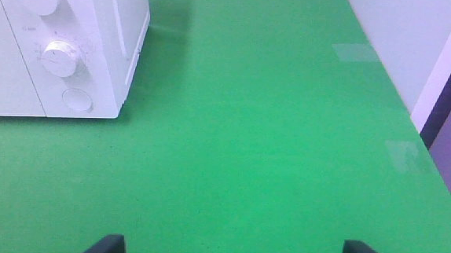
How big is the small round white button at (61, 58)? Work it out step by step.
Real size: about 3.9 cm
Edges: (52, 73), (70, 44)
Size in pixels = sqrt((70 - 52)^2 + (73 - 44)^2) = 34 px
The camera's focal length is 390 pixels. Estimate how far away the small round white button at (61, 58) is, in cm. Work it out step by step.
Depth = focal length * real size / size in pixels = 390 * 3.9 / 34 = 44.7 cm
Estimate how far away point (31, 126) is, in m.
0.52
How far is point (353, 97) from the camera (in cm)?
59.1
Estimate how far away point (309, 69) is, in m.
0.63
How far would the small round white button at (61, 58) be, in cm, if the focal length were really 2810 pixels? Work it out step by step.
Depth = focal length * real size / size in pixels = 2810 * 3.9 / 34 = 322.3 cm
